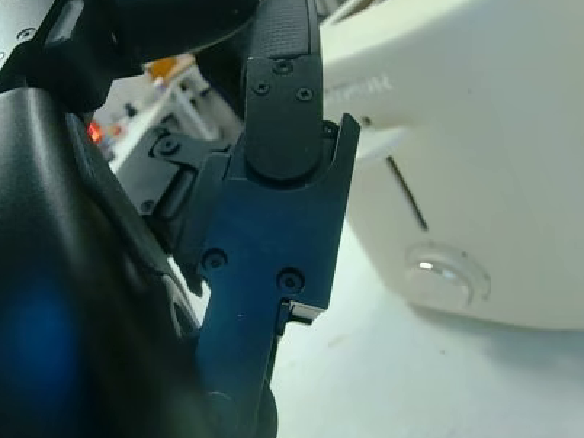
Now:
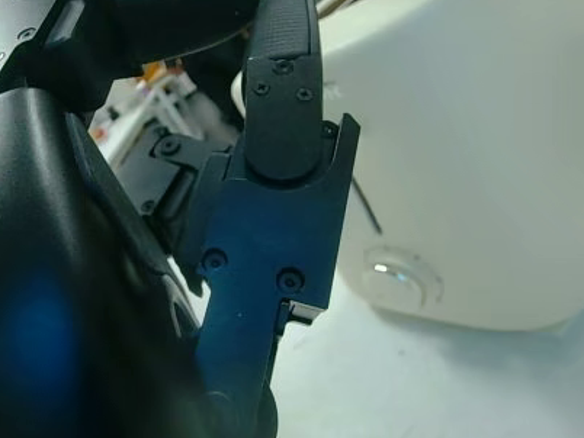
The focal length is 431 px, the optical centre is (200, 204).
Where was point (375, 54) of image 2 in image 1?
[429, 46]
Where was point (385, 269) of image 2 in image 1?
[430, 266]
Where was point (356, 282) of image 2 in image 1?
[396, 279]
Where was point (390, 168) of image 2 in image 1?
[439, 164]
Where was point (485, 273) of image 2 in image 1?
[537, 271]
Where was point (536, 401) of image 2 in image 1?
out of view
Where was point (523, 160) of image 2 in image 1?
[580, 155]
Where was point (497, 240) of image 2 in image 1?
[551, 237]
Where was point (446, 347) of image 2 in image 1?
[490, 347]
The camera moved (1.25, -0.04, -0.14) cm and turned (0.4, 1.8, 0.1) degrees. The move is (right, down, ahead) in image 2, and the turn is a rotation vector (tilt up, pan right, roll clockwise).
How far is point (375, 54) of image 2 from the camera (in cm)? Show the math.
Match in image 1: (429, 46)
Lens distortion: small
With the camera's turn undone = (429, 46) rotated by (-0.4, -1.8, -0.1) degrees = (411, 52)
Shift in x = 411 − 375 = 36 px
Pixels from centre = 411 − 200 = 211 px
Depth = (focal length × move right − pixels from centre × move ahead) / shift = (431 × 1.25 − 211 × (-0.14)) / 36 = (538.75 − (-29.54)) / 36 = 568.29 / 36 = 15.8 cm
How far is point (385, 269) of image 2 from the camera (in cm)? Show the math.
Match in image 1: (430, 266)
Lens distortion: small
With the camera's turn undone = (430, 266) rotated by (-0.4, -1.8, -0.1) degrees = (413, 268)
Shift in x = 413 − 385 = 28 px
Pixels from centre = 413 − 200 = 213 px
Depth = (focal length × move right − pixels from centre × move ahead) / shift = (431 × 1.25 − 213 × (-0.14)) / 28 = (538.75 − (-29.82)) / 28 = 568.57 / 28 = 20.3 cm
